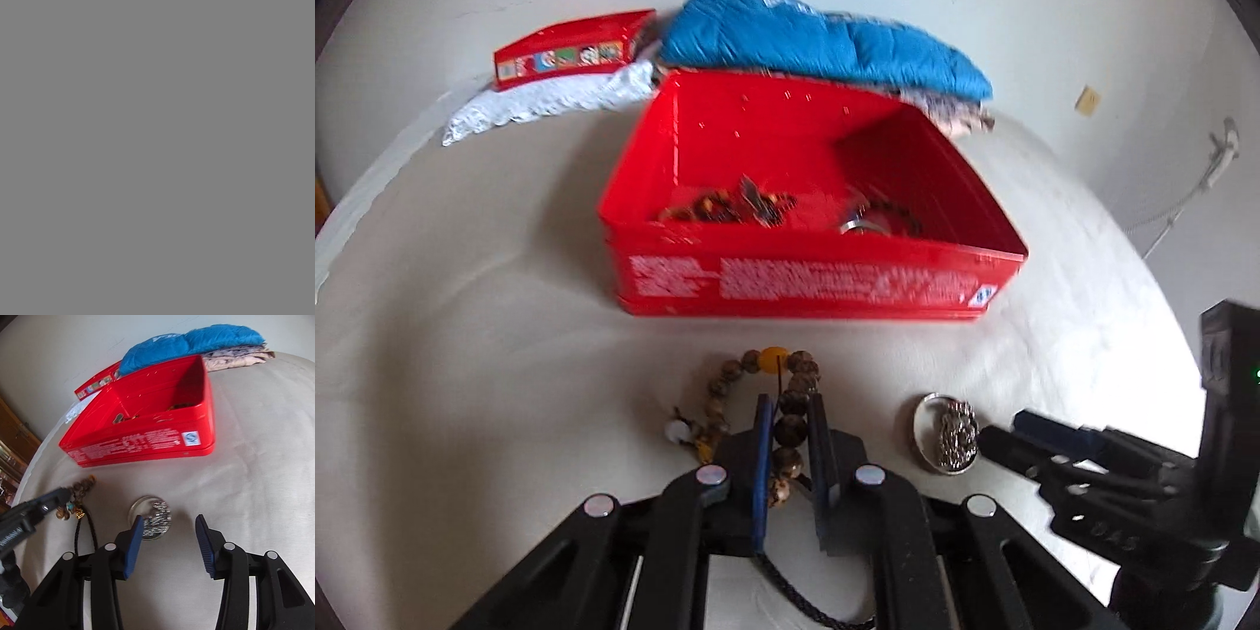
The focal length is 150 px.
**Guess how far the small round silver dish at 150,518 is from the lens.**
about 14.8 cm

**Which sits in front relative to the camera, the pale sheet at 278,460 or the spot at 60,455?**
the pale sheet at 278,460

**How far is it from the small round silver dish at 150,518 over to the pale sheet at 278,460?**
about 15.5 cm

**The spot at 145,435 is how far from the camera?**
about 16.1 cm

**need distance the spot at 145,435 to the spot at 106,359**
about 76.0 cm

